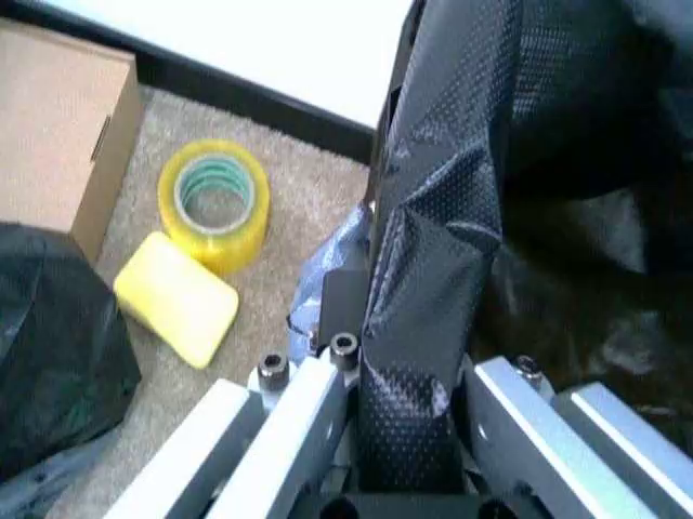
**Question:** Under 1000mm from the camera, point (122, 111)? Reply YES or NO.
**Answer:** YES

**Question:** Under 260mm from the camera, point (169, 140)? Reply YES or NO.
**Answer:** NO

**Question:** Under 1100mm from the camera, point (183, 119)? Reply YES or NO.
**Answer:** YES

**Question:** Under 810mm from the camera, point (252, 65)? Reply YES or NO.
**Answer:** YES

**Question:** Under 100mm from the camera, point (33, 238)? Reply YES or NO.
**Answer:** NO

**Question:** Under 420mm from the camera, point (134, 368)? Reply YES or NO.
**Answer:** YES

